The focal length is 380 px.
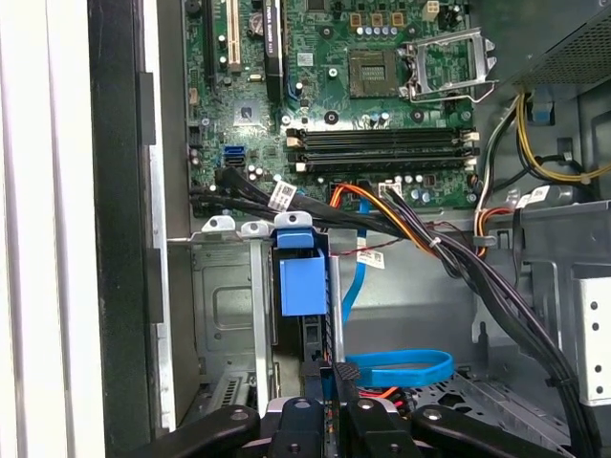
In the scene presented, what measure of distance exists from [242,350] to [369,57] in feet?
0.903

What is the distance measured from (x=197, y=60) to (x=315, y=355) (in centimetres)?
26.3

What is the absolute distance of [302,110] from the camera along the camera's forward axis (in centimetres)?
32.4

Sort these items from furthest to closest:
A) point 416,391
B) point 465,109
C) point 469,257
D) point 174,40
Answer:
point 465,109, point 416,391, point 174,40, point 469,257

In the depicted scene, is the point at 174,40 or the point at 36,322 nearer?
the point at 174,40

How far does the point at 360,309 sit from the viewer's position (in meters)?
0.339

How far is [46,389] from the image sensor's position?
31.7 cm

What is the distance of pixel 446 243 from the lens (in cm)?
27.2

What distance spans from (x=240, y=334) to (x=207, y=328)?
0.095 ft

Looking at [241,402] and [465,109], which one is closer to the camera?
[241,402]

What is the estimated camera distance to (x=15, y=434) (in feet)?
1.030

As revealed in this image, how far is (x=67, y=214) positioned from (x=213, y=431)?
0.296m

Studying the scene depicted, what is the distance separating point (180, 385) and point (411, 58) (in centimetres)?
31.5

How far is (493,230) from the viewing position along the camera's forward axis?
29.9cm

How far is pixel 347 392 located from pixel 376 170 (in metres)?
0.217

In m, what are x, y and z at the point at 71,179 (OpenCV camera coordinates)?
(-0.204, -0.043, 0.326)

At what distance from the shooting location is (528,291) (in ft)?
0.905

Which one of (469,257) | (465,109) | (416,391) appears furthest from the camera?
(465,109)

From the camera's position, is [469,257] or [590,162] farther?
[590,162]

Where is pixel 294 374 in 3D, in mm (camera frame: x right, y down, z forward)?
(-5, 69, 179)

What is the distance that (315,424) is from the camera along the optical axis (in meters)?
0.106

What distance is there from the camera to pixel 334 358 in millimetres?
185

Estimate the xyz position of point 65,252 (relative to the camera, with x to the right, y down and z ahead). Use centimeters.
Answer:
(-20.7, 2.1, 32.2)
